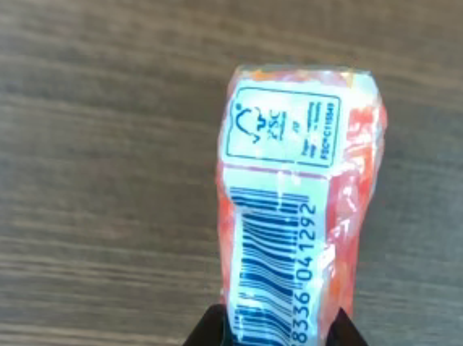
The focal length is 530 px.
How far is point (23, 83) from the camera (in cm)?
14.6
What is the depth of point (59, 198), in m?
0.149
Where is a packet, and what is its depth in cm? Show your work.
Location: (305, 115)
Edge pixels: (219, 238), (354, 257)
Span in the image = sqrt((354 - 219)**2 + (257 - 238)**2) = 136 px
Real span ~ 2.2 cm
Depth = focal length * real span / span in the image = 530 * 2.2 / 136 = 8.6 cm
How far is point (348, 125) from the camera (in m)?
0.079
